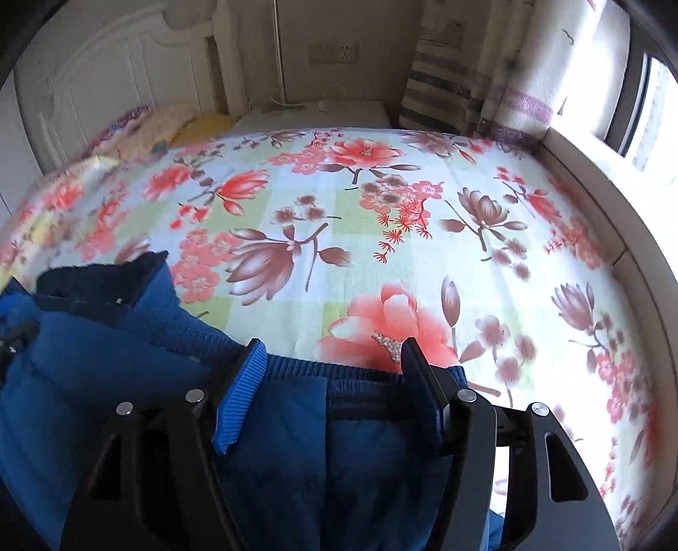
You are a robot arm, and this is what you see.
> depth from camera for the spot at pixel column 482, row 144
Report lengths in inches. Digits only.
11.6
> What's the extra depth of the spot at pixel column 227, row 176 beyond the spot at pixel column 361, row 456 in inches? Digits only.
6.4
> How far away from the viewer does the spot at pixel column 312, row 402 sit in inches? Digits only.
4.1
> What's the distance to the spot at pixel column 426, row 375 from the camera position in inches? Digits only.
3.4
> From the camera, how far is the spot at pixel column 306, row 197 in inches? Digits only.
8.8
